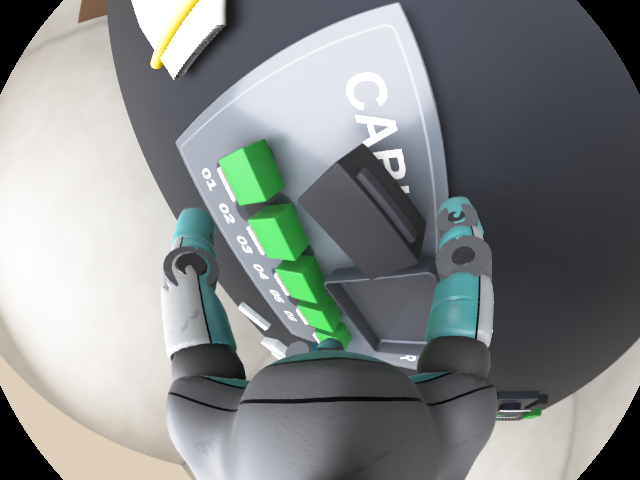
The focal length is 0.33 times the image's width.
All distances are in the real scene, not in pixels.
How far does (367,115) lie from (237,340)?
2426 millimetres

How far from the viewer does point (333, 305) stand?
324mm

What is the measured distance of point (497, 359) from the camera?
0.242 metres

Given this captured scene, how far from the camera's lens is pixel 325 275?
0.976ft

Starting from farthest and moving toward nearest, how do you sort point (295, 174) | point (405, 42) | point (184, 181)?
1. point (184, 181)
2. point (295, 174)
3. point (405, 42)

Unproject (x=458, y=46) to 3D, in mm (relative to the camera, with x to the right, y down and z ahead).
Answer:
(99, -138, 81)

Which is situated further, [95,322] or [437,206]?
[95,322]

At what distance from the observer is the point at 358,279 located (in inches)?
8.82

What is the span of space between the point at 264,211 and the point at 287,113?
0.120 m

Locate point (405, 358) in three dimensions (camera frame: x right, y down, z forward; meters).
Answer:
(0.167, 0.232, 0.347)

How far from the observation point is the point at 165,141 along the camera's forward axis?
12.84 inches

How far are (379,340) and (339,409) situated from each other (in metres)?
0.359

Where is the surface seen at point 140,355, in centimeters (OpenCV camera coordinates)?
(-151.9, 97.7, 114.0)

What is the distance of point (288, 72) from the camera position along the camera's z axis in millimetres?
144

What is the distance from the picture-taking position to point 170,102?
250mm

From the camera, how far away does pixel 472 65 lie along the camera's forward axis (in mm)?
86

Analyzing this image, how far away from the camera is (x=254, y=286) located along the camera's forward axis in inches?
19.81

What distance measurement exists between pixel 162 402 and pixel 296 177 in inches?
94.48

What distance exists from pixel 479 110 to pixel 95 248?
194.6 cm

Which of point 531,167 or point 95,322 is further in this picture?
point 95,322

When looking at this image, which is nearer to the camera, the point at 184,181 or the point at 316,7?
the point at 316,7

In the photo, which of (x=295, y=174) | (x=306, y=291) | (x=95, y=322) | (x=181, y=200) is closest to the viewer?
(x=295, y=174)

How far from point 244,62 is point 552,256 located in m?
0.385
